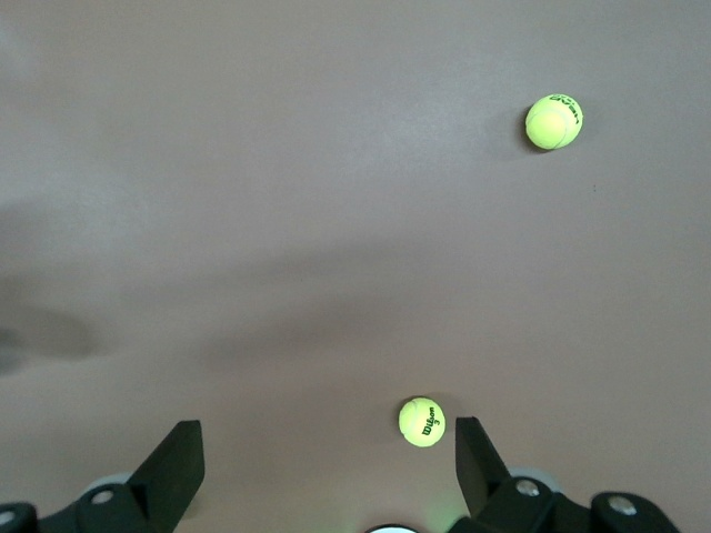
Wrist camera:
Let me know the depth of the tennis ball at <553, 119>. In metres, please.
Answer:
0.525
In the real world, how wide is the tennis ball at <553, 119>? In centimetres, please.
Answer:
6.6
